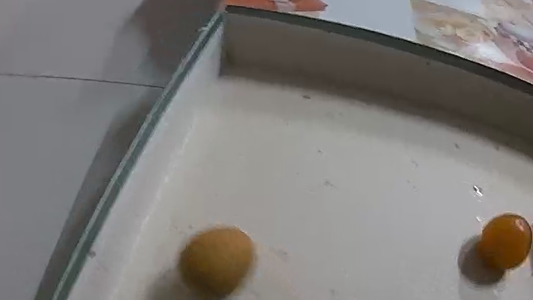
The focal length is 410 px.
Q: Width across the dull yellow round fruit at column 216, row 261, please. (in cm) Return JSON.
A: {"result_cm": 3}
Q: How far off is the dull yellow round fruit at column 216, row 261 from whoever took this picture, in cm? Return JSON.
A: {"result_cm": 13}
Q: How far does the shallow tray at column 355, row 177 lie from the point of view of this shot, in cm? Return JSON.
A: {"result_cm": 18}
